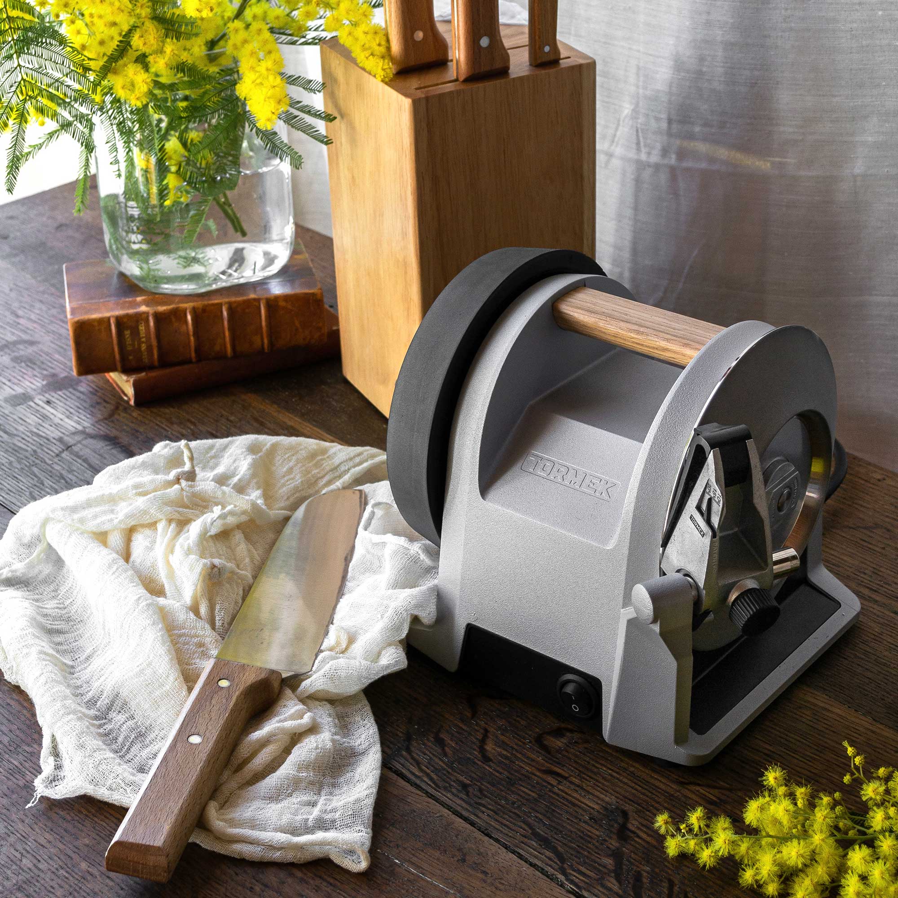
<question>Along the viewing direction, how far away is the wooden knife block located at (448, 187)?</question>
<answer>1.045 m</answer>
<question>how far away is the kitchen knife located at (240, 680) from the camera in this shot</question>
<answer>0.870 m</answer>
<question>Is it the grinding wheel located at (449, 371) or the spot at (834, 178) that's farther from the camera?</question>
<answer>the spot at (834, 178)</answer>
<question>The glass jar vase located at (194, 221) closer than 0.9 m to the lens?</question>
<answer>nope</answer>
